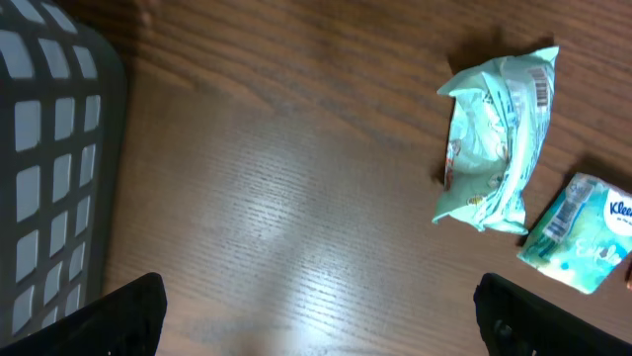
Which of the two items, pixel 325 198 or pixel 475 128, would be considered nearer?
pixel 475 128

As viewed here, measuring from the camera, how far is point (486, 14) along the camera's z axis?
0.208m

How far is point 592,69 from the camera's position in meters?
0.213

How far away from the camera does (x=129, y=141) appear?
24.9cm

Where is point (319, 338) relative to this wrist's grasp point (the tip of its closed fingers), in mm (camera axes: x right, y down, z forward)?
(2, 113, 197)

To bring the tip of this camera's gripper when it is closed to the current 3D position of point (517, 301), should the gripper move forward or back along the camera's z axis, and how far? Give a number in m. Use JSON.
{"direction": "back", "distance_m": 0.021}

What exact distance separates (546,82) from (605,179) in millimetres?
100

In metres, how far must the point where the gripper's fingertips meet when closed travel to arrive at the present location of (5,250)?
0.153

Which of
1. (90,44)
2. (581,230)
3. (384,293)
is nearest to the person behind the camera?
(90,44)

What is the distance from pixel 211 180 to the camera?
254 millimetres

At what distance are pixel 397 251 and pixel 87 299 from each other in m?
0.254

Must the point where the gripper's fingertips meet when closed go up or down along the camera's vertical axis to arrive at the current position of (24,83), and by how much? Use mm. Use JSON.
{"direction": "up", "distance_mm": 75}

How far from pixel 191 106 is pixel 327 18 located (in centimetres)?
11.7

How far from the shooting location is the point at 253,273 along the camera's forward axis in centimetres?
27.7

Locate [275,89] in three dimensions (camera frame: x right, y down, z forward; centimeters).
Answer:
(-3.1, -6.4, 23.1)

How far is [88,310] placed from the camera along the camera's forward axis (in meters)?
0.072

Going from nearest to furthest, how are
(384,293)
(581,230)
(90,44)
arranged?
1. (90,44)
2. (581,230)
3. (384,293)

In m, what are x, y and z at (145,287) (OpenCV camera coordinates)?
(-0.048, 0.030, 0.089)

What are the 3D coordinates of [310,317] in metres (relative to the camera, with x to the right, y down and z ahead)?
(-0.007, 0.125, 0.286)

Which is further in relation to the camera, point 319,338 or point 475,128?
point 319,338

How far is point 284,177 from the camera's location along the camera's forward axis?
0.820 ft

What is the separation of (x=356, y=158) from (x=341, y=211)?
4.4 centimetres

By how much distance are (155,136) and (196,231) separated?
0.273ft

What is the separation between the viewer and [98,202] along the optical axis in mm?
231

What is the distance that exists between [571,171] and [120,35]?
0.341 m

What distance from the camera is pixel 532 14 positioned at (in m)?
0.206
